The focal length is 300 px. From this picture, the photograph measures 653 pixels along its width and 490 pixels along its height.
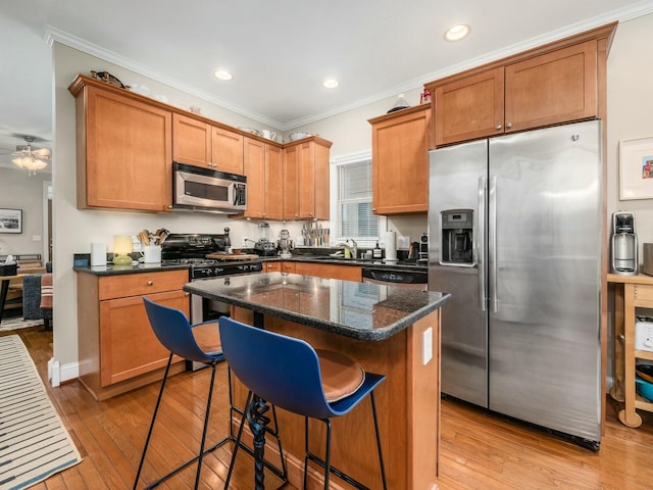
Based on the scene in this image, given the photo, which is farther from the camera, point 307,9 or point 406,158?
point 406,158

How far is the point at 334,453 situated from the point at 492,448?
1059mm

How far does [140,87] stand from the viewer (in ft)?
9.17

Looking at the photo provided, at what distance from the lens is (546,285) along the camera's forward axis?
1881 mm

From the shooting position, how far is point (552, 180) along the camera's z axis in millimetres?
1861

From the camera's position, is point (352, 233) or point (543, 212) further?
point (352, 233)

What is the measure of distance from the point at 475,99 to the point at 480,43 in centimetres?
92

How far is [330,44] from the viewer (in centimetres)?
267

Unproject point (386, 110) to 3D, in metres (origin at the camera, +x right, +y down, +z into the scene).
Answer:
(0.70, -1.58, 3.57)

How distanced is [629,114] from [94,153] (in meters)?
4.23

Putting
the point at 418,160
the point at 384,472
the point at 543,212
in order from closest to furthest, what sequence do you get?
the point at 384,472, the point at 543,212, the point at 418,160

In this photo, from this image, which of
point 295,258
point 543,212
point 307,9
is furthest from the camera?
point 295,258

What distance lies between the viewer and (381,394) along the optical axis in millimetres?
1218

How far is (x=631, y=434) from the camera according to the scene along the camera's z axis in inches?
74.1

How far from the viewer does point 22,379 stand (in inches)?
104

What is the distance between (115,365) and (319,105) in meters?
3.52

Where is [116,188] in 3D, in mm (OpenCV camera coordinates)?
(-1813, -490, 2617)

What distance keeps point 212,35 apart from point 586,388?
3.68 meters

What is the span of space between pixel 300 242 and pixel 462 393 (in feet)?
9.17

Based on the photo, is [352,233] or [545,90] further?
[352,233]

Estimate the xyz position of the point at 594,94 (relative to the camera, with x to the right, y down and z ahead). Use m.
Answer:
(1.58, -0.89, 1.79)

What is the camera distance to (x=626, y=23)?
2.32 m

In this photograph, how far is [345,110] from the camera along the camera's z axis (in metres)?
3.94
